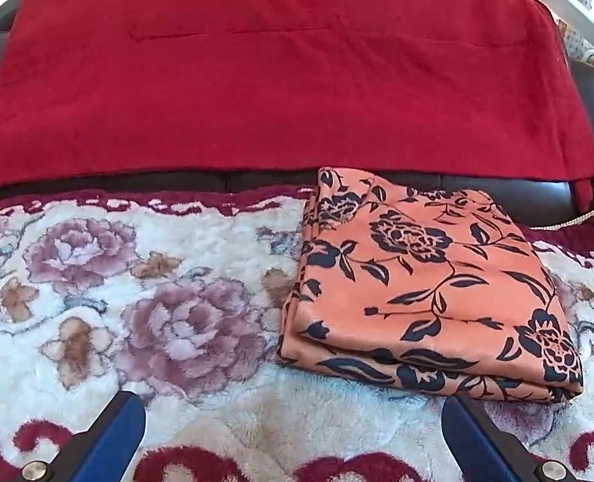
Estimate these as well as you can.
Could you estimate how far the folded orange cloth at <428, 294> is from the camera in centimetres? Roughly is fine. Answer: 27cm
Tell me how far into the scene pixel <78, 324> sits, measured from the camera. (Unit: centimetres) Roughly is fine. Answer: 30cm
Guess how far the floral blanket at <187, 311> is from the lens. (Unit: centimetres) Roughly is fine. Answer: 33cm
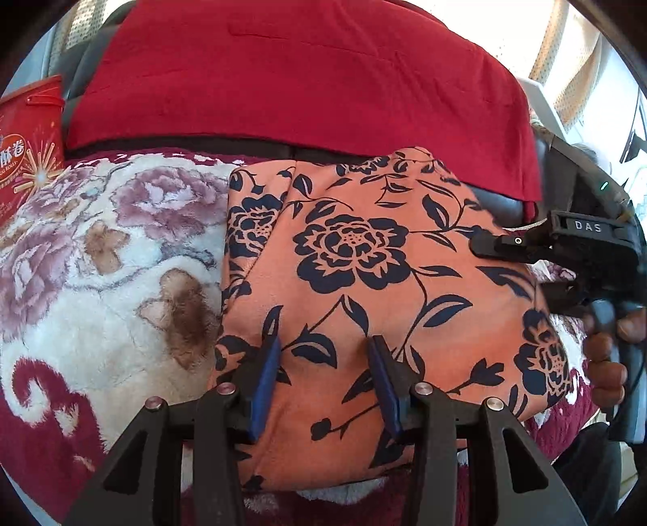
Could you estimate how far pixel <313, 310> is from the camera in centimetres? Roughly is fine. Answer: 12cm
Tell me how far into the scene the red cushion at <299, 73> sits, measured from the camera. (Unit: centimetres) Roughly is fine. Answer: 38cm
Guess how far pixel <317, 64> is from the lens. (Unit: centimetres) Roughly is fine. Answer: 38cm
